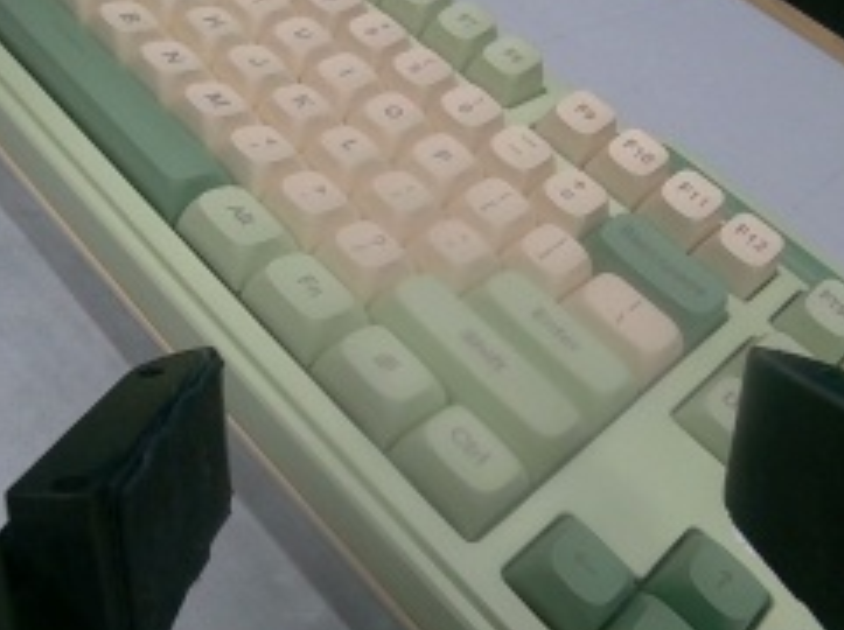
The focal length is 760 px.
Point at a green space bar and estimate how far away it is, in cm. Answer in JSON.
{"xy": [148, 145], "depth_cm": 16.9}
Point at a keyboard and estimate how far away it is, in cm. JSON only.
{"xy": [478, 281], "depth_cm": 17.3}
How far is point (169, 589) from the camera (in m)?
0.080
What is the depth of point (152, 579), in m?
0.075
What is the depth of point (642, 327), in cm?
17.0
